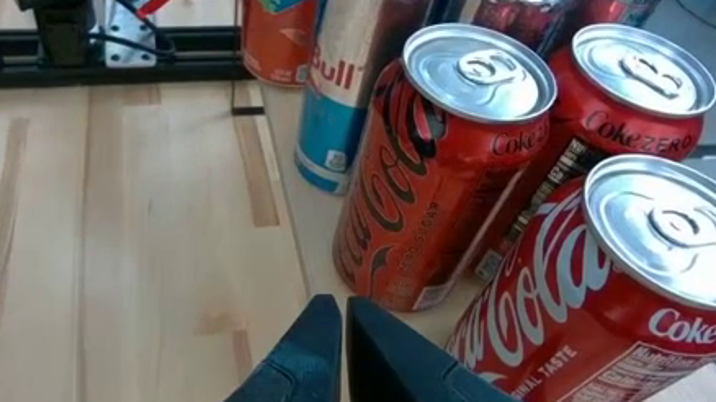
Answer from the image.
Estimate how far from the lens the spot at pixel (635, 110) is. 19.7 cm
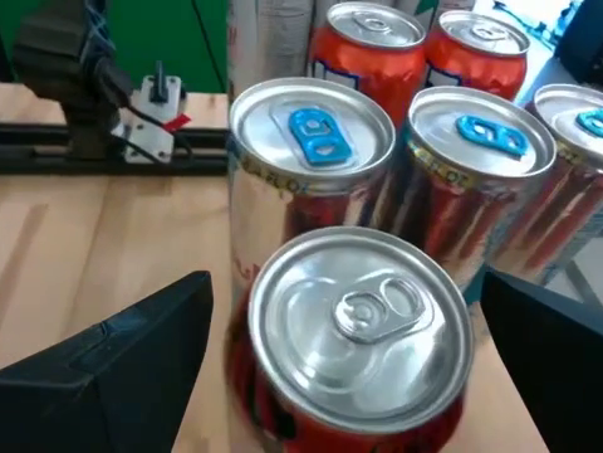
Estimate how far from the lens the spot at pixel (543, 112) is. 14.7 cm
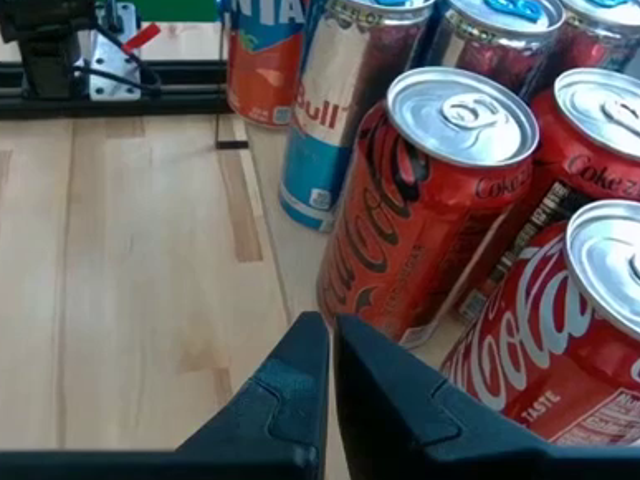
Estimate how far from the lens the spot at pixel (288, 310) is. 27.6 cm
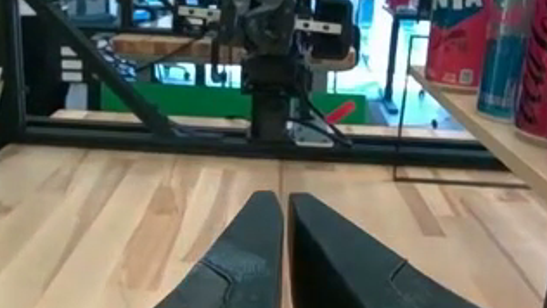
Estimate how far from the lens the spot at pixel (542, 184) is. 32.1 cm
